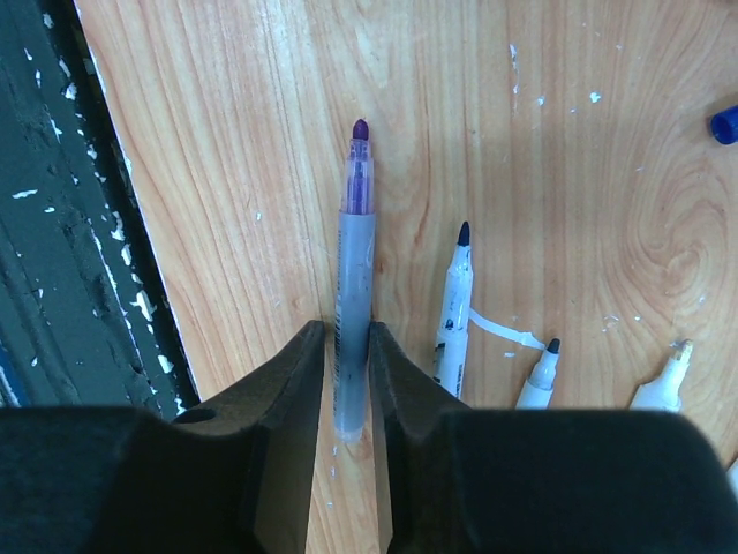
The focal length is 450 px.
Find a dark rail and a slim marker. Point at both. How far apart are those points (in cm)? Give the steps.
Dark rail: at (69, 289), depth ≈ 15.4 cm
Slim marker: at (353, 277), depth ≈ 13.5 cm
Difference in the image plane ≈ 9.9 cm
Depth difference = 15.4 - 13.5 = 1.9 cm
Straight-line distance = sqrt(difference in the image plane^2 + depth difference^2) = sqrt(9.9^2 + 1.9^2) = 10.1 cm
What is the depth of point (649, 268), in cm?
13.7
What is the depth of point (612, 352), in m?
0.148
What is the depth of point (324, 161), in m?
0.133
